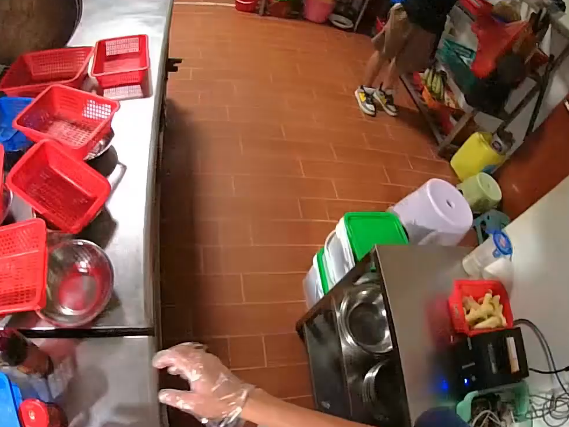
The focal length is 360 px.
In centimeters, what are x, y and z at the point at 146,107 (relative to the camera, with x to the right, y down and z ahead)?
(-43.1, -35.5, 105.2)

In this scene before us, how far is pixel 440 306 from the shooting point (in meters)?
0.942

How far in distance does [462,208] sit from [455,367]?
0.768 metres

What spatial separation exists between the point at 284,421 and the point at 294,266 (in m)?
1.420

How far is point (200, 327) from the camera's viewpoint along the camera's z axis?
1506 millimetres

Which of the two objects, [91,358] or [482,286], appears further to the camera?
[482,286]

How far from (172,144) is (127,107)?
102.7 cm

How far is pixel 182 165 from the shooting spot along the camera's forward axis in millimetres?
1983

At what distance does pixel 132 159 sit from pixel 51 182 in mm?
241

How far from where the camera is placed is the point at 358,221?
1.272 m

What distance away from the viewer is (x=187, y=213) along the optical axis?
1803 millimetres

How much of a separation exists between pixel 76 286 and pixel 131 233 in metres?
0.190

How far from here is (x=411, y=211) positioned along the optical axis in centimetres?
135.1

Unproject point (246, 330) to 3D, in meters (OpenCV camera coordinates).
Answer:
(-0.168, 0.521, 1.528)

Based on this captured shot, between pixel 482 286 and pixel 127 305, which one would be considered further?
pixel 482 286

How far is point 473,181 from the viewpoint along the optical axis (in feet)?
8.090

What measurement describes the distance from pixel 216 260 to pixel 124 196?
89.4cm

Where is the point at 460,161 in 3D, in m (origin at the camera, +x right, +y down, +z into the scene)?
(1.387, -0.453, 2.566)

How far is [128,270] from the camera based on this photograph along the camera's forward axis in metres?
0.726

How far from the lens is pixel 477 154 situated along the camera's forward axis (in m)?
2.507
